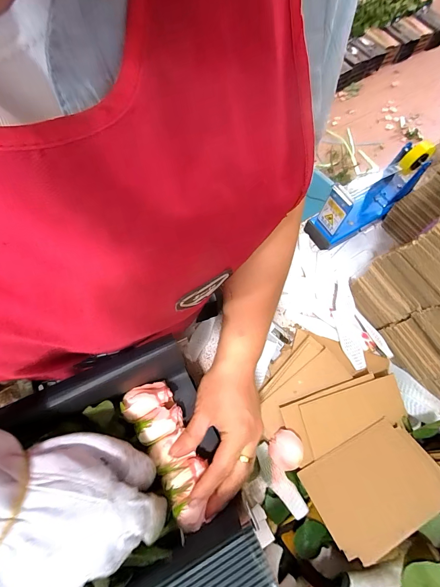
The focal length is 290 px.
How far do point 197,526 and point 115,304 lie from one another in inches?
9.34

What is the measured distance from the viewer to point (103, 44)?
4.56 inches

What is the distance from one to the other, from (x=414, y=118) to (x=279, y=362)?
2.617 meters

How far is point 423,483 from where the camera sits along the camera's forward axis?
35.9 cm

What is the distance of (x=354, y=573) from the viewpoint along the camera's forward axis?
1.014ft

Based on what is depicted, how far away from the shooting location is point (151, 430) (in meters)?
0.293

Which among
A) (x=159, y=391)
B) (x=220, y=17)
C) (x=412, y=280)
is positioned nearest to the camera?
(x=220, y=17)

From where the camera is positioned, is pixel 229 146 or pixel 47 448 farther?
pixel 47 448

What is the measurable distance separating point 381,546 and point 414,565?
31 millimetres

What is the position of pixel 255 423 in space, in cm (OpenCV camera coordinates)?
(3.5, 12.6, 28.5)

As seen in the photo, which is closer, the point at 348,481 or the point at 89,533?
the point at 89,533

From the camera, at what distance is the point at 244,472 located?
278 millimetres

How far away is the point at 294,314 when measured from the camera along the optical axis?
0.480 metres

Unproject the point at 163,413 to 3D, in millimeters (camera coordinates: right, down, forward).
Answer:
(-59, 124, 301)

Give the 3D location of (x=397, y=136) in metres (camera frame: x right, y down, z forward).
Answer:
(1.283, -1.140, 2.111)

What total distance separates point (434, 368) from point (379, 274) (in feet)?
0.459

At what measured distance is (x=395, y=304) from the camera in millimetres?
402

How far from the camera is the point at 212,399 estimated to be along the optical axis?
296 mm

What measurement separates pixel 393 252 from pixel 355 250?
16.6 centimetres

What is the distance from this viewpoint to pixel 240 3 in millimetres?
126

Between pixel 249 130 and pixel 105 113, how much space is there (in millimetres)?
74

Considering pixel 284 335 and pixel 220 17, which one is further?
pixel 284 335

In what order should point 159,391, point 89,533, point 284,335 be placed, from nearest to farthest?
1. point 89,533
2. point 159,391
3. point 284,335
